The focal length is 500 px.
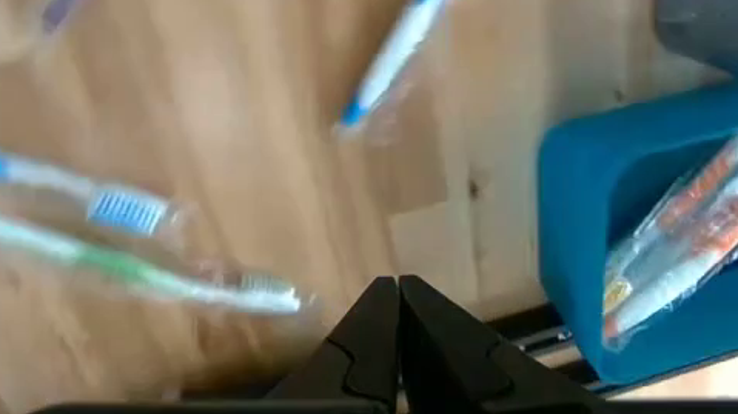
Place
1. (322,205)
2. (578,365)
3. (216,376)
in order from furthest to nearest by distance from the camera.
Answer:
(578,365)
(216,376)
(322,205)

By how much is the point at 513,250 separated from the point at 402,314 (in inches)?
8.04

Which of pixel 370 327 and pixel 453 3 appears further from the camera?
pixel 453 3

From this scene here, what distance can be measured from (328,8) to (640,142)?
14.2 cm

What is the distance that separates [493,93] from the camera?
0.238 m

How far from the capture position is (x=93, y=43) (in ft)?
0.626

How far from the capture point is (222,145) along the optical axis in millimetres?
219

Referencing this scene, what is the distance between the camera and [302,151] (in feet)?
0.747

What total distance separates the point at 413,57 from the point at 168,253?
144 millimetres

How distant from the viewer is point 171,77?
0.203 m

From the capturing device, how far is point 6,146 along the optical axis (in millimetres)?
199

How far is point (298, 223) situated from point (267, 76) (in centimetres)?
7.1

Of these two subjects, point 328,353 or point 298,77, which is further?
point 298,77

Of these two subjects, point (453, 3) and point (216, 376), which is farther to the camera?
point (216, 376)

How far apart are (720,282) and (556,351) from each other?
9.2 cm

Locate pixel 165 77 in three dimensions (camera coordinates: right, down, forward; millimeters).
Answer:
(-84, -53, 202)

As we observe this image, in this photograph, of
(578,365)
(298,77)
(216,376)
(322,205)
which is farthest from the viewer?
(578,365)

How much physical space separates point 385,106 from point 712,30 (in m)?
0.166

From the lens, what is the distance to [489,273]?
280 millimetres

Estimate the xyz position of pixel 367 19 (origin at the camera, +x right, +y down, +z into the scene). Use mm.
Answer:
(-1, -80, 211)

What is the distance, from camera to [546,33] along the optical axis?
23.2 cm

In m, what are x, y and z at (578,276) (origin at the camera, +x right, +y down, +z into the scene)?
(0.101, 0.033, 0.242)

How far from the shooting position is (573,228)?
9.40 inches
